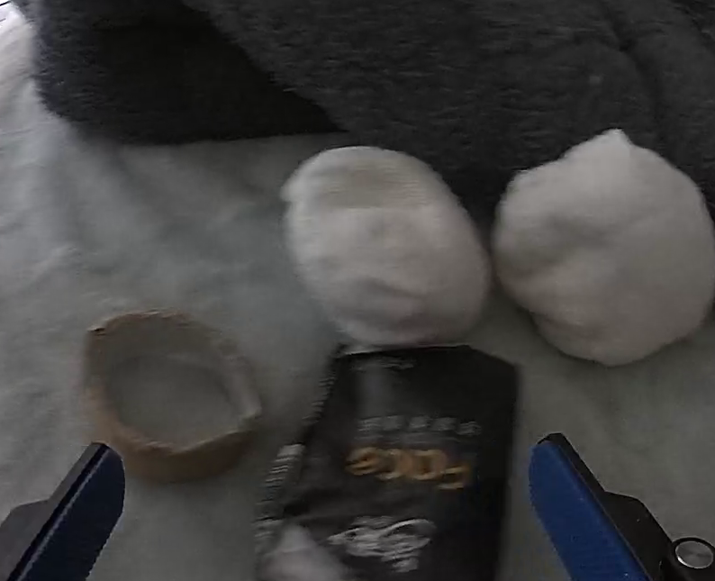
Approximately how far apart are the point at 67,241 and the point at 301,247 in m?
0.10

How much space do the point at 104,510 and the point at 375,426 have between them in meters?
0.07

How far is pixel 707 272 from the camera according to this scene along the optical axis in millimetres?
146

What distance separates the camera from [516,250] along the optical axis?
16.3 centimetres

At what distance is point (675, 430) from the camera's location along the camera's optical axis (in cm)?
15.0

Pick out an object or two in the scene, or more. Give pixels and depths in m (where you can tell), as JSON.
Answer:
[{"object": "crumpled black foil packet", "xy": [400, 484], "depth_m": 0.122}, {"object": "brown cardboard tape ring", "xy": [172, 407]}]

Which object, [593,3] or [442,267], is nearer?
[442,267]

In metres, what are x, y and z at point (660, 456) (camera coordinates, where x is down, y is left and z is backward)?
(0.049, -0.092, -0.143)

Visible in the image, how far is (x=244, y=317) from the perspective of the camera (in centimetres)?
17.5

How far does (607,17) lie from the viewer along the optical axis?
176 mm

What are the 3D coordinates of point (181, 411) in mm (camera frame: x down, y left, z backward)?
(35, 50, -150)

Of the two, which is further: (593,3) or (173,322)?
(593,3)

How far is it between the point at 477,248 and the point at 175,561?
11.9 centimetres

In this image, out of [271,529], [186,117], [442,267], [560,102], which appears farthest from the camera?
[186,117]

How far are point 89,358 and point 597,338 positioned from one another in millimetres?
149

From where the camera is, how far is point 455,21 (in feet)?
0.55

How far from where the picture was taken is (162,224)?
0.20 metres

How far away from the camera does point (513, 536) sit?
12.7 centimetres
